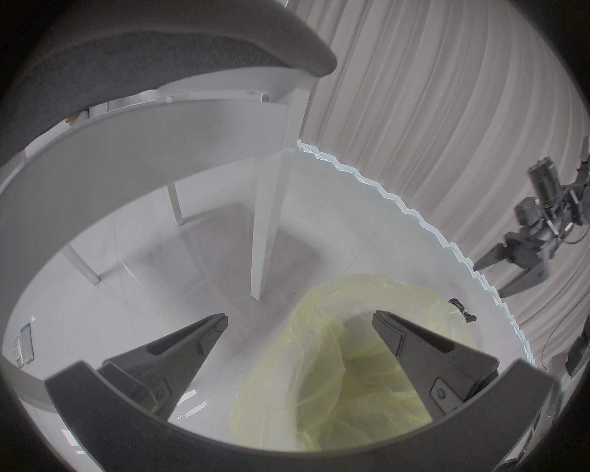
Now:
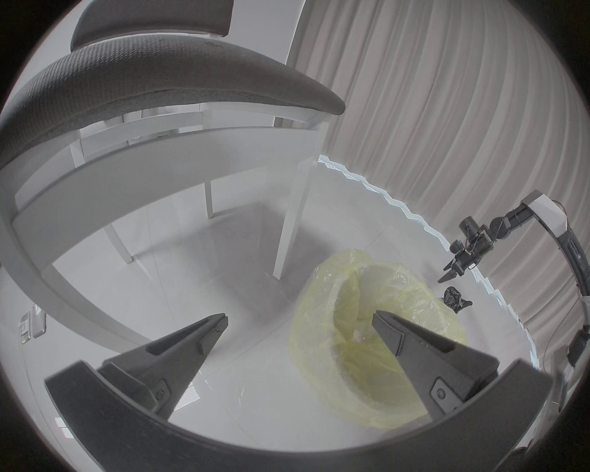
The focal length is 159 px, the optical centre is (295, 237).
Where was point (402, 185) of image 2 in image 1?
[397, 177]
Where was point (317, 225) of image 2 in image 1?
[304, 227]
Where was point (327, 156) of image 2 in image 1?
[316, 147]
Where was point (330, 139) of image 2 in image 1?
[320, 128]
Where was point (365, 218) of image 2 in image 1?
[358, 216]
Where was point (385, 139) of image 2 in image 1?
[380, 129]
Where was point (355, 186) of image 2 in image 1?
[347, 179]
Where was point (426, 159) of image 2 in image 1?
[423, 151]
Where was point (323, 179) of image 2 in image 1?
[312, 171]
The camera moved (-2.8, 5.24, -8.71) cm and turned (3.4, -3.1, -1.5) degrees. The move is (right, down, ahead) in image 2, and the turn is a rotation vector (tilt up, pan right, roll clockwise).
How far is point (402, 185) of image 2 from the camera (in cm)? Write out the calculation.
In image 1: (397, 177)
Lens distortion: too large to triangulate
Depth by eye ≈ 107.0 cm
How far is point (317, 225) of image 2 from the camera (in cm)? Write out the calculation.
In image 1: (304, 227)
Lens distortion: small
Corrected for the turn = (304, 227) rotated by (-3.4, 3.1, 1.5) degrees = (313, 237)
Parallax in y = 237 - 225 = 12 px
Pixels from centre = 237 - 237 = 0 px
Depth = (focal length × move down - pixels from centre × move ahead) / parallax = (159 × 5.24 - 0 × (-8.71)) / 12 = (833.16 - 0) / 12 = 833.16 / 12 = 69.4 cm
